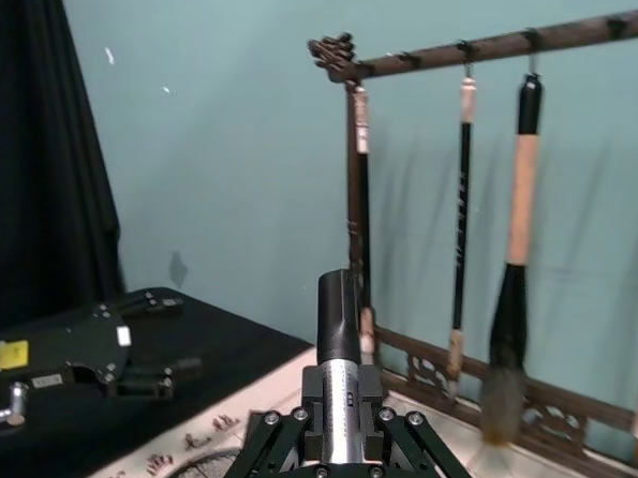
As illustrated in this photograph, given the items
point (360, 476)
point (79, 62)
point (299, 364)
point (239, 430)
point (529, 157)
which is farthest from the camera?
point (79, 62)

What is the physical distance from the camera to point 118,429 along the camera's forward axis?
42.9 cm

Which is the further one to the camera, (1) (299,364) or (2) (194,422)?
(1) (299,364)

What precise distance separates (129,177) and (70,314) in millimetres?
275

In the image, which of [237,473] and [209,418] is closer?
[237,473]

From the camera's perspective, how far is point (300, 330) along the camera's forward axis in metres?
0.604

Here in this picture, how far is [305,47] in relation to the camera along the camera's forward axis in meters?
0.494

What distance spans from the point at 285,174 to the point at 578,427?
1.355ft

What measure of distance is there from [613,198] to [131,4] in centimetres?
73.4

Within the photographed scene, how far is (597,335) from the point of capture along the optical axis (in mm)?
358

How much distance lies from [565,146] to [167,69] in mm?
577

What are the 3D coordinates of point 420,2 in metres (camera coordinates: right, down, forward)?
(0.096, -0.224, 0.399)

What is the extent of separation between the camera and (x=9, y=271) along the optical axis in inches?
31.02

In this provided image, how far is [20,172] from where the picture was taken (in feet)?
2.606

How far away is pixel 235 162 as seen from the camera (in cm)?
61.6

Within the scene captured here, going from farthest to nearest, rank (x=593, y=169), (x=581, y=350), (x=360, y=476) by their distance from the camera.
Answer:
(x=581, y=350) → (x=593, y=169) → (x=360, y=476)

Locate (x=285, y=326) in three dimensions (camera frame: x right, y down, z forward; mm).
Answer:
(-49, 129, 623)

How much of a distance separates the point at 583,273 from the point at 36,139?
0.914 m

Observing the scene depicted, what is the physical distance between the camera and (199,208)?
0.695m

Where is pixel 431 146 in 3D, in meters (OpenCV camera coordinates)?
(0.112, -0.092, 0.421)

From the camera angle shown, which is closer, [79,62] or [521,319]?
[521,319]

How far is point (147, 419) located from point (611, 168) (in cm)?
49.3

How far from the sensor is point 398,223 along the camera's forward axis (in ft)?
1.527
